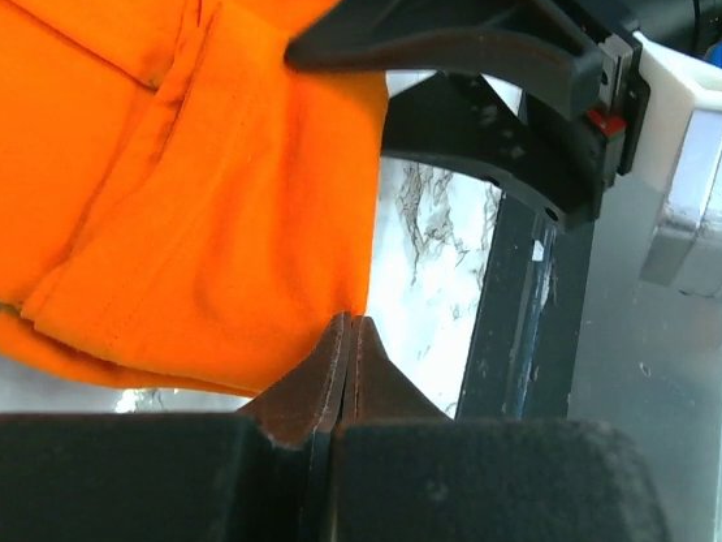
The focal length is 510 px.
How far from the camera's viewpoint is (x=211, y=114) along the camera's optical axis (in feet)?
0.616

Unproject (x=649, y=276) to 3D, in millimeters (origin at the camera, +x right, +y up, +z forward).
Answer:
(90, -2, 155)

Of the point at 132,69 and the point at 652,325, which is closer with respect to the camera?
the point at 132,69

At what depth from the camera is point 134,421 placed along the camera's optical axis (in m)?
0.035

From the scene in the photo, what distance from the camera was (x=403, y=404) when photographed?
8.3cm

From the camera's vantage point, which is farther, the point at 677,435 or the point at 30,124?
the point at 677,435

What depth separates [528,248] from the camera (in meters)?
0.372

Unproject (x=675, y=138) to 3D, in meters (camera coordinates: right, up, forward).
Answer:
(0.095, 0.040, 0.149)

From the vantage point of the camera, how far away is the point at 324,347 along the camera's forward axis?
116 mm

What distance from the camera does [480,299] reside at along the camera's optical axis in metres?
0.335

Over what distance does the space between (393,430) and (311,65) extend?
0.185 metres

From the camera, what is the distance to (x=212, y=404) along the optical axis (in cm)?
21.9

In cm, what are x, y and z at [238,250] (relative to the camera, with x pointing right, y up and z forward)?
(-4.2, 0.7, 17.5)

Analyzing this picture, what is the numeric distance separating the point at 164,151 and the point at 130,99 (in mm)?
30

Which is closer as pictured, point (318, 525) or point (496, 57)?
point (318, 525)

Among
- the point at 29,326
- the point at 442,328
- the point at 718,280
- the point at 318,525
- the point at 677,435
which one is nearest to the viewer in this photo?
the point at 318,525

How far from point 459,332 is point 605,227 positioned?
8.29 inches

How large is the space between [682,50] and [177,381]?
218 millimetres

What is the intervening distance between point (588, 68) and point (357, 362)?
0.340 feet

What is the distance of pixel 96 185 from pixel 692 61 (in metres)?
0.201

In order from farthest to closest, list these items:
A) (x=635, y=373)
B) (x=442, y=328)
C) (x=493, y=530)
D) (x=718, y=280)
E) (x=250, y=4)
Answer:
(x=635, y=373)
(x=442, y=328)
(x=250, y=4)
(x=718, y=280)
(x=493, y=530)

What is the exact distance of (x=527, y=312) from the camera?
1.202ft

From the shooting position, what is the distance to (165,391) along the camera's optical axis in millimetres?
206
